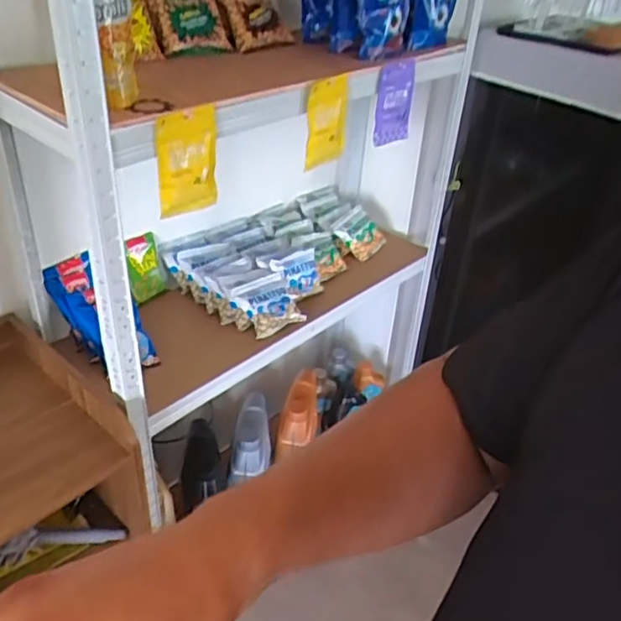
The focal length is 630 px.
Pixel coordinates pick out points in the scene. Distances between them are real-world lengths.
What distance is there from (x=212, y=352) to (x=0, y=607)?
4.305 feet

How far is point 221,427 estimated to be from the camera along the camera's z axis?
168.9 centimetres

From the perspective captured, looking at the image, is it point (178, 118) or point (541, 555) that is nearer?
point (541, 555)

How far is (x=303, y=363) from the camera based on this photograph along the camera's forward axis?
67.31 inches

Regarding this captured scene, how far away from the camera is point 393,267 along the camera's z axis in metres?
1.626

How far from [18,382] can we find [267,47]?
76.3 centimetres

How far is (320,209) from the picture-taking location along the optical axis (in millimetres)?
1649

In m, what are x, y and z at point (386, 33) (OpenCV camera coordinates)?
(0.136, -0.496, 1.123)

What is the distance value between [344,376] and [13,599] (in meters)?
1.604

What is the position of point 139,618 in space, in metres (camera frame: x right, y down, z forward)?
(-0.068, 0.122, 0.248)

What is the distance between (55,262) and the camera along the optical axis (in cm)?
113.4

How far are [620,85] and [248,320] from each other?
3.034 ft

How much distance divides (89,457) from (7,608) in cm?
72.5

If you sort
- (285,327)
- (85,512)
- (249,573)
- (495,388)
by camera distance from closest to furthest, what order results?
1. (249,573)
2. (495,388)
3. (85,512)
4. (285,327)

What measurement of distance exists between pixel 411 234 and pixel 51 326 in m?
0.924

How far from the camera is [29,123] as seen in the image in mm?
867

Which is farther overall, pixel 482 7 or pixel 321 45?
pixel 482 7

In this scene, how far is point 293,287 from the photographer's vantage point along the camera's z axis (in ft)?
4.801

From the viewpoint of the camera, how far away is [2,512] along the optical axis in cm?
85.9

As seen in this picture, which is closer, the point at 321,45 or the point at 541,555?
the point at 541,555

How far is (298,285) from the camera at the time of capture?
1470 mm

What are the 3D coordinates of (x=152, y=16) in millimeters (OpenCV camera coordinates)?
(-275, -511, 1089)

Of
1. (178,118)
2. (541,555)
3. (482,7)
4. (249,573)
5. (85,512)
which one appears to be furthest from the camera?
(482,7)
